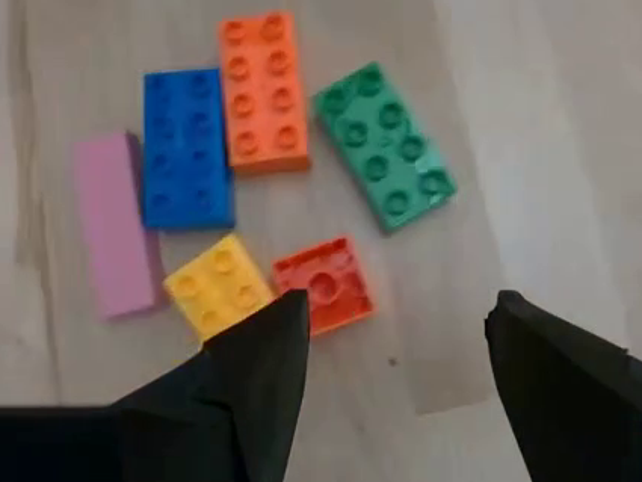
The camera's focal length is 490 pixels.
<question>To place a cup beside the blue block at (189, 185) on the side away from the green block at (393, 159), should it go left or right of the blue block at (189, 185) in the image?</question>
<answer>left</answer>
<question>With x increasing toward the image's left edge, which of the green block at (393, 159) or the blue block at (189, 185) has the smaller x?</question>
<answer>the green block</answer>
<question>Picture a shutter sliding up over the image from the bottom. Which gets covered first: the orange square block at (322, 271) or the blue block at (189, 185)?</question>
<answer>the orange square block</answer>
